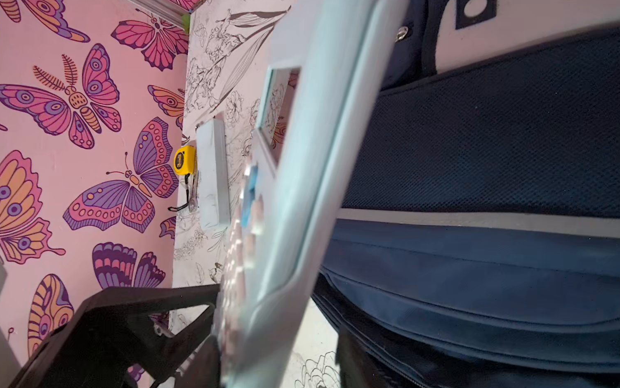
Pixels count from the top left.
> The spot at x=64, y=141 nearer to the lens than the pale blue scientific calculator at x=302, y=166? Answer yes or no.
no
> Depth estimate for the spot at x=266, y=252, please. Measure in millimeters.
62 millimeters or so.
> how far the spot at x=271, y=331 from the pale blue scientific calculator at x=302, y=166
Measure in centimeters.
That's roughly 3.7 centimeters.
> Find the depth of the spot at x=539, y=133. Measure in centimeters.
It's 17.9 centimeters away.
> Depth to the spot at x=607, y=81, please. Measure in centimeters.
Maybe 16.3 centimeters.
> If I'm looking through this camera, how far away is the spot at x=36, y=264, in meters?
Roughly 0.473 meters from the viewpoint.
